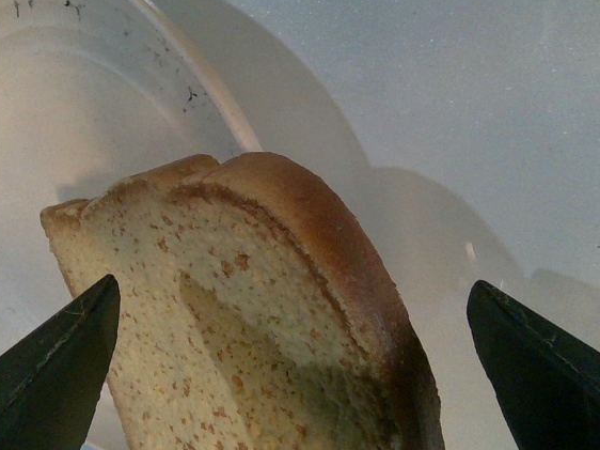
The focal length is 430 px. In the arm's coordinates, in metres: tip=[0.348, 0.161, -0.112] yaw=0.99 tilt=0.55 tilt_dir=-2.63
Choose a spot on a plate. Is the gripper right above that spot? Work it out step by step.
Plate: pixel (60, 87)
Going straight down, the gripper lands at: (291, 293)
Gap right in the picture ≈ -0.118 m
Gap up in the picture ≈ 0.043 m
Picture right, in the arm's axes = (cos(yaw), sin(yaw)) = (cos(0.99), sin(0.99)) = (0.549, 0.836)
Picture up, in the arm's axes = (-sin(yaw), cos(yaw)) = (-0.836, 0.549)
Move = gap right × picture right + gap up × picture up = -0.118 × (0.549, 0.836) + 0.043 × (-0.836, 0.549) = (-0.101, -0.075) m
New position = tip + move = (0.348, 0.161) + (-0.101, -0.075) = (0.247, 0.086) m
Distance to move = √((-0.101)² + (-0.075)²) = 0.126 m
Lined up (within 0.02 m)? 0.126 ≥ 0.02, so no
